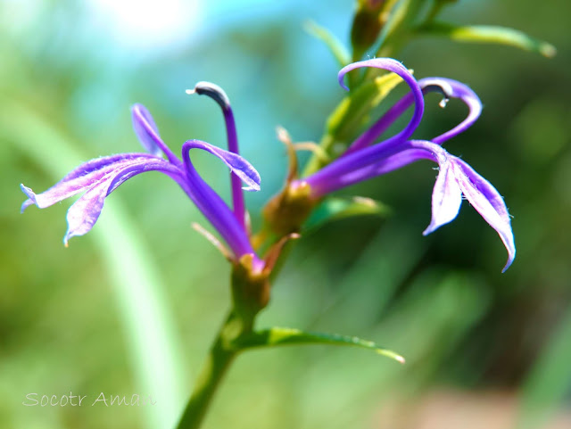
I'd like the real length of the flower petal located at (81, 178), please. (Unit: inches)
About 0.5 in

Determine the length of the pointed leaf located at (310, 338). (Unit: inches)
About 0.7 in

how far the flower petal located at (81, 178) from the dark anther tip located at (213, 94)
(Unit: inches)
About 0.7 in

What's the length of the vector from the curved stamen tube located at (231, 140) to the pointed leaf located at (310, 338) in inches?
About 0.9 in

